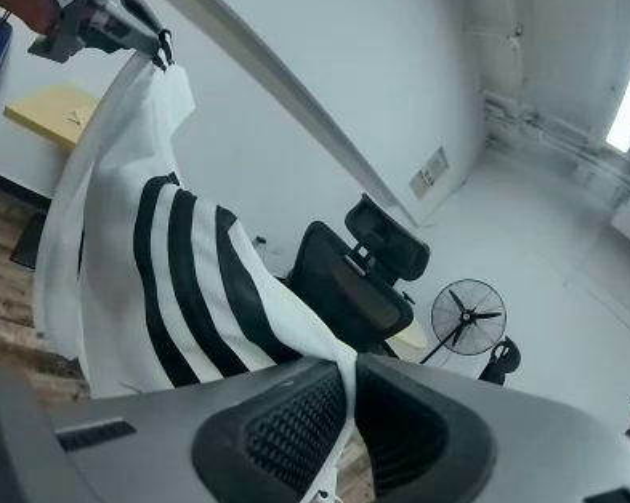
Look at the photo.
Of the two, the point at column 318, row 56 and the point at column 411, row 152, the farther is the point at column 411, row 152.
The distance between the lens and the point at column 470, row 277 is 254 cm.
The point at column 326, row 156 sits 186 cm from the camera.
distance from the point at column 215, row 28 to the point at column 318, row 56 is roughly 60 cm
The distance between the lens and the point at column 300, row 31 is 106 cm.
